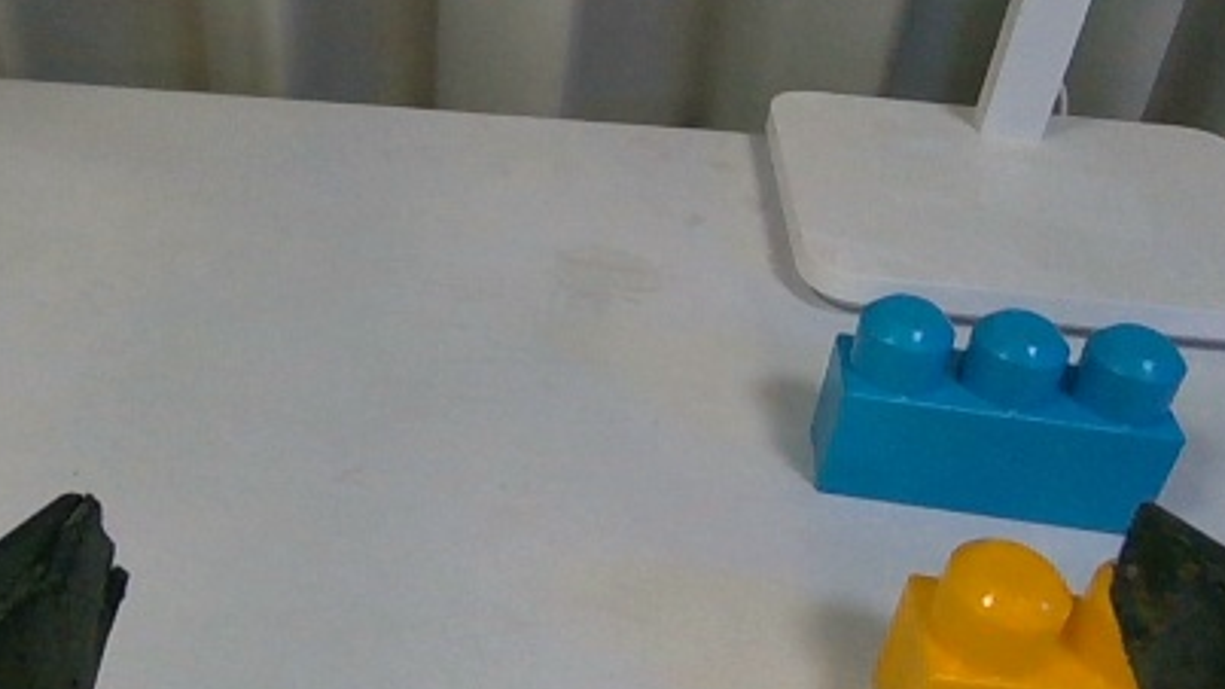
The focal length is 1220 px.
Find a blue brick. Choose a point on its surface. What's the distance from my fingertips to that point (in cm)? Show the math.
Where the fingertips would meet: at (609, 537), depth: about 10.2 cm
Blue brick: at (1004, 419), depth: about 34.1 cm
Forward = object depth - fingertip depth = 34.1 - 10.2 = 23.9 cm
Right of the fingertips: about 13.5 cm
Down from the fingertips: about 1.0 cm
Distance = sqrt(forward^2 + right^2 + down^2) = sqrt(23.9^2 + 13.5^2 + 1.0^2) = 27.5 cm
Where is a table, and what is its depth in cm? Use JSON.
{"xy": [275, 419], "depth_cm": 38.4}
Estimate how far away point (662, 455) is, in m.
0.378
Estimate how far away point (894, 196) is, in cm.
49.5
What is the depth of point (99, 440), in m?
0.372
